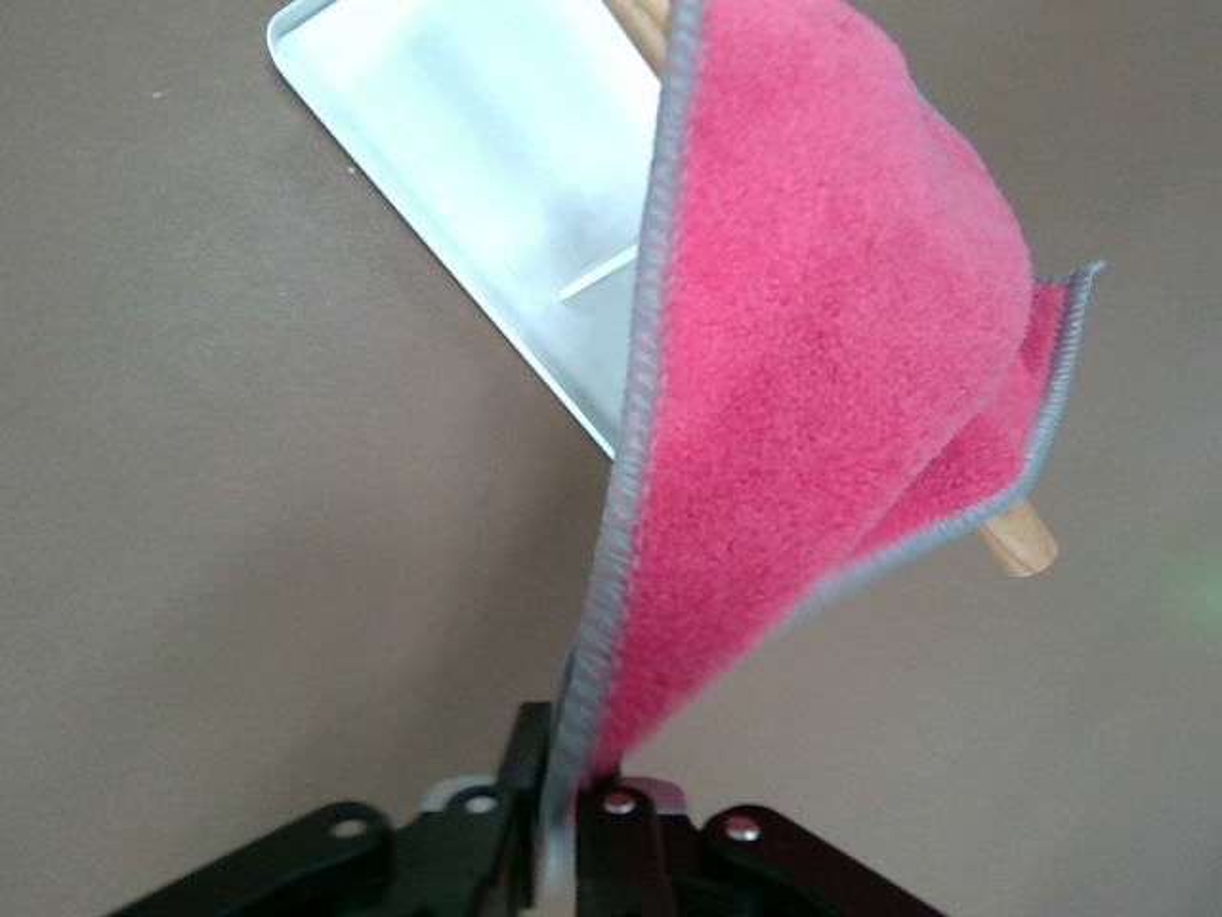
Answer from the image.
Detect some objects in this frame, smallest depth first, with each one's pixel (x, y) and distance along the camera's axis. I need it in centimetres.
- wooden stick: [1020, 543], 17.8 cm
- white tray: [514, 138], 25.2 cm

